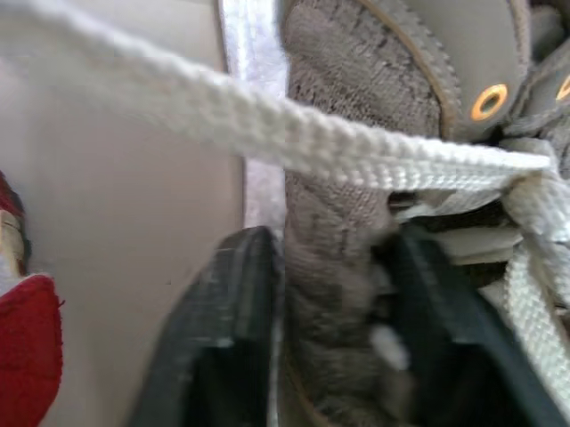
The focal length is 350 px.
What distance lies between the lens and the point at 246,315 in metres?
0.06

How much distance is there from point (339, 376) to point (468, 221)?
48 millimetres

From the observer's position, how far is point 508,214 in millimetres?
81

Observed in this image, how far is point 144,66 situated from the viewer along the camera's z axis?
6.8 centimetres

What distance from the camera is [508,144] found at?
77 millimetres

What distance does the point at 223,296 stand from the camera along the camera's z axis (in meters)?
0.07

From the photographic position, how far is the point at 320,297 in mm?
77

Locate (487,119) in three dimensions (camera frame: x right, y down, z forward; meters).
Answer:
(0.040, -0.019, 0.070)

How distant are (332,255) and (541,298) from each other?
0.152ft

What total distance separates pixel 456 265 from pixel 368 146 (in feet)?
0.11

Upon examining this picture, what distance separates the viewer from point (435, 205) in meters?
0.08

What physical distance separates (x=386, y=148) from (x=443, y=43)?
21 millimetres

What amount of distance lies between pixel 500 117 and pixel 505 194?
1.6 cm

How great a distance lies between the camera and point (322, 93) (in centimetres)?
7.0

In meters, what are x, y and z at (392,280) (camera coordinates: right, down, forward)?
(0.023, 0.015, 0.078)

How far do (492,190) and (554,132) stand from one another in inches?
0.89

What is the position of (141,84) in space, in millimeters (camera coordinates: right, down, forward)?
(-29, -25, 69)

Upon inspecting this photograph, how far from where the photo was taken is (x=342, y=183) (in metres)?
0.07
